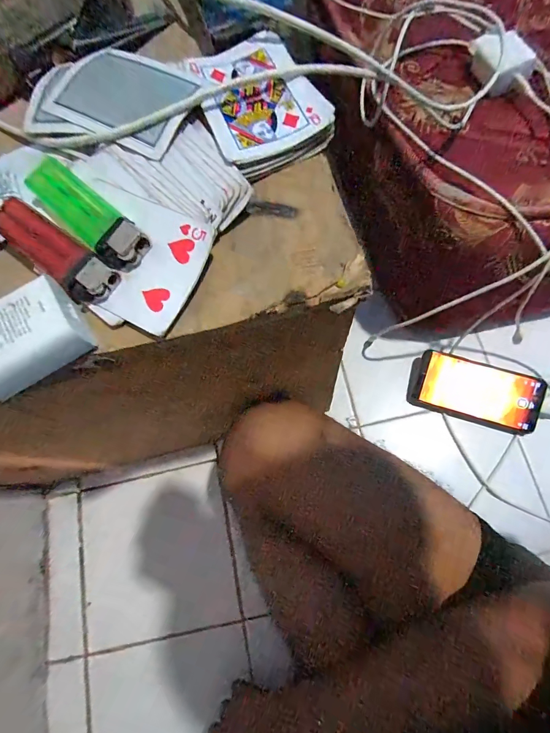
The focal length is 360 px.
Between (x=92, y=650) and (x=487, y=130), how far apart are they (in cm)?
75.6

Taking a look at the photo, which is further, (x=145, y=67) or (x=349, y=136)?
(x=349, y=136)

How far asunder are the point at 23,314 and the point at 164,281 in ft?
0.212

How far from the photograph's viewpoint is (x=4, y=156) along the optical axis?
0.235 m

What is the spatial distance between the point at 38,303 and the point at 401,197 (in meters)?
0.337

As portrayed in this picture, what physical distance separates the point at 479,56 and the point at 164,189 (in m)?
0.409

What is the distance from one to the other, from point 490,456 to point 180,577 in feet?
1.455

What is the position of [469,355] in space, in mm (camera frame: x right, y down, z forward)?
(281, -16, 500)

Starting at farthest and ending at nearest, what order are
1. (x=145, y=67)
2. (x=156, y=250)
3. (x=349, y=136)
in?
1. (x=349, y=136)
2. (x=145, y=67)
3. (x=156, y=250)

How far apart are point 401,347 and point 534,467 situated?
23.7 cm

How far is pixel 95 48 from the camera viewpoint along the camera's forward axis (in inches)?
9.42

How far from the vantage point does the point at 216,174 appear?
7.85 inches

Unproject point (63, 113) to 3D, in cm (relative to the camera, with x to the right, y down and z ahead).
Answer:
(-12.3, -14.8, 22.2)

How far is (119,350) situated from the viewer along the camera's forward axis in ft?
0.618

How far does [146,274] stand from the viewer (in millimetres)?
192

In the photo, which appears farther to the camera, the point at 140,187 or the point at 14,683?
the point at 14,683

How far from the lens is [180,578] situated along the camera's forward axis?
46.8cm

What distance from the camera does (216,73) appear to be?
0.227m

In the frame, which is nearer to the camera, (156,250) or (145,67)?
(156,250)

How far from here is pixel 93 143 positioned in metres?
0.215

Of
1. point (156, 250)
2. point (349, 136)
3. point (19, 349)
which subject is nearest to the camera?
point (19, 349)

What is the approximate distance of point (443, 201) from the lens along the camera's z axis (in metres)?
0.346

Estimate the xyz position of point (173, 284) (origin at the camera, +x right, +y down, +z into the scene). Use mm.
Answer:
(-51, -42, 188)
